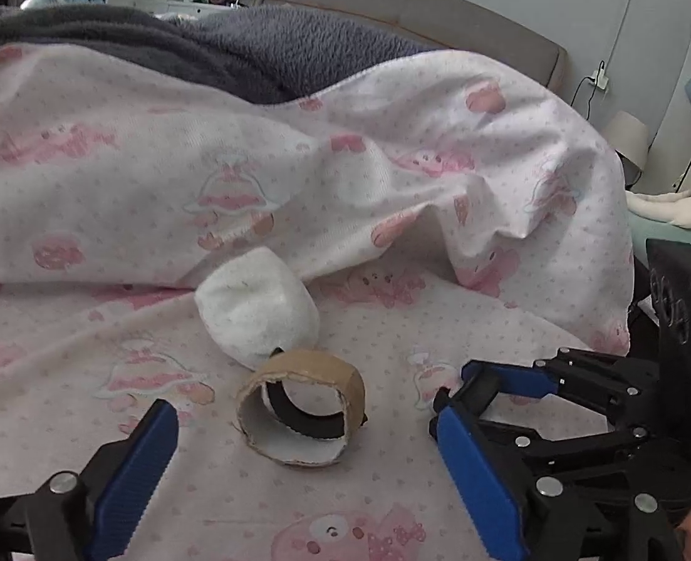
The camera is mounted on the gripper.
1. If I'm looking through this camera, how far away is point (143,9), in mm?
Maybe 1643 millimetres.
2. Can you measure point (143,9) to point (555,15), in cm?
Around 225.7 centimetres.
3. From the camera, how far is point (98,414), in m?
0.130 metres or so.
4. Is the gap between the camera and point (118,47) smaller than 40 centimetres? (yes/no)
yes
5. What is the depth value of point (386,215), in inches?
Looks like 10.2 inches.
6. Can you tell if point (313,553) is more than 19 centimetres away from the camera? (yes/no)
no
